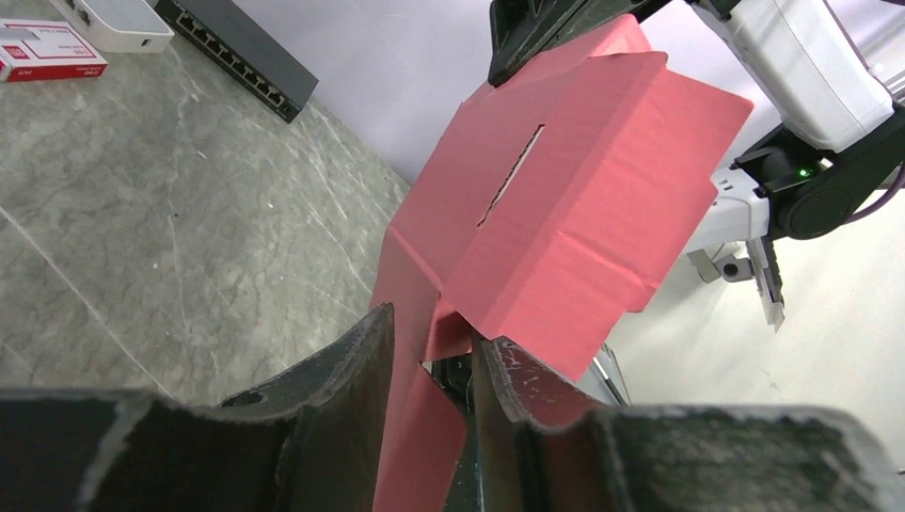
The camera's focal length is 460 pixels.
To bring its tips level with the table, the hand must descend 185 mm.
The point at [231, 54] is 17 mm above the table.
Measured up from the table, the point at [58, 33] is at 15 mm.
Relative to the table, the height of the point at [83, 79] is 0 mm.
